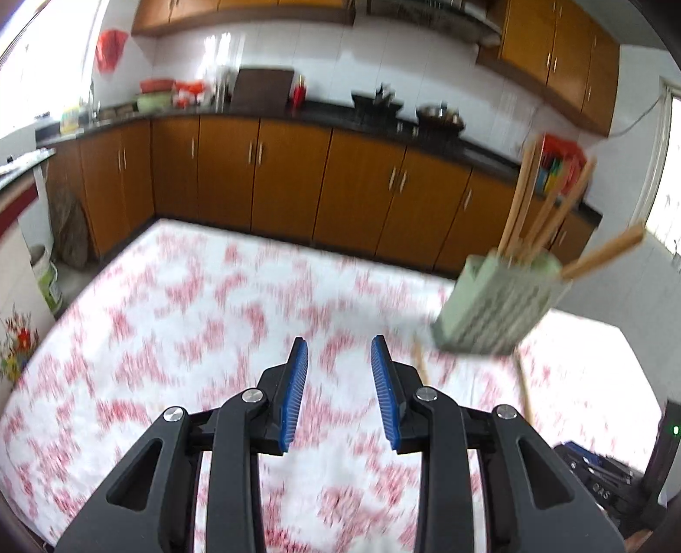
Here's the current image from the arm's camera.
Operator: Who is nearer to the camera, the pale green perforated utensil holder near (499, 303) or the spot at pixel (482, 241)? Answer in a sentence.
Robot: The closer one is the pale green perforated utensil holder near (499, 303).
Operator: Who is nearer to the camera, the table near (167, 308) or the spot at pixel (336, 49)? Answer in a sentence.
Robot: The closer one is the table near (167, 308).
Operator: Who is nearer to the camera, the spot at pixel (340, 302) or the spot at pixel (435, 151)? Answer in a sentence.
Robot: The closer one is the spot at pixel (340, 302).
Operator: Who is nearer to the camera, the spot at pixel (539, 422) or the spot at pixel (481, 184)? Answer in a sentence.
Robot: The closer one is the spot at pixel (539, 422).
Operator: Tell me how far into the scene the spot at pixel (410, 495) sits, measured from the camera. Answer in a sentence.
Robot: I'd say 6.3 inches.
